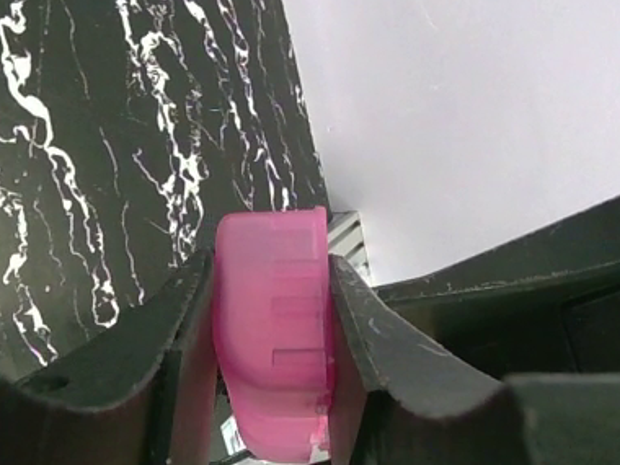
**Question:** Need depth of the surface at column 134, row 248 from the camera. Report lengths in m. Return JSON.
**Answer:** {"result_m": 0.492}

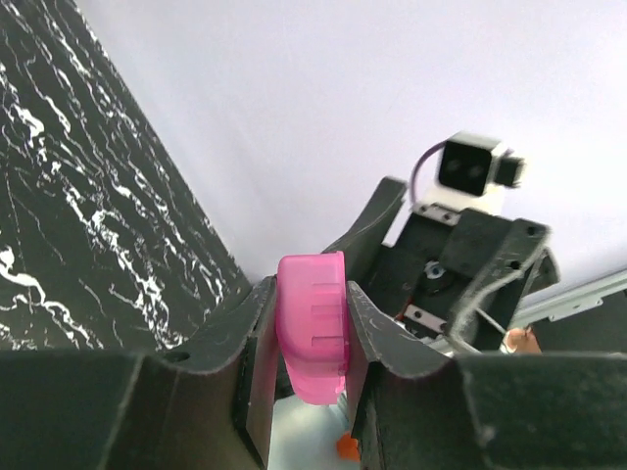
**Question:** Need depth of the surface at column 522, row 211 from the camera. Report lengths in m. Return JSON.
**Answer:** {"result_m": 0.741}

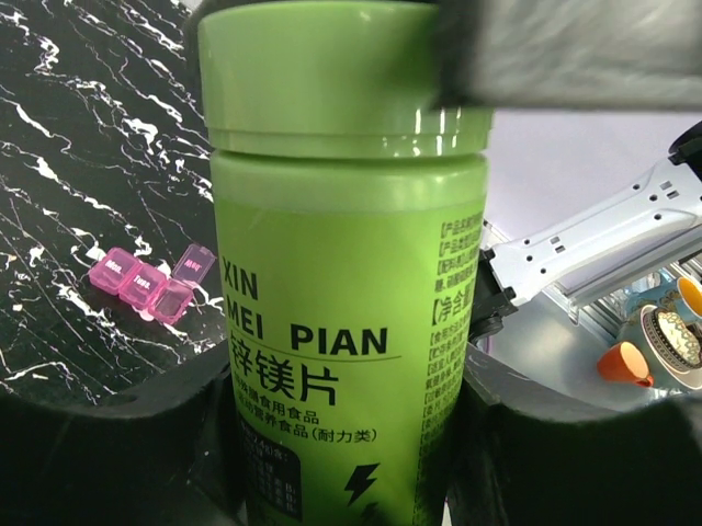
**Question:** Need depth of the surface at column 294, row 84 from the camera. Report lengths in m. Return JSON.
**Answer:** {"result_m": 0.056}

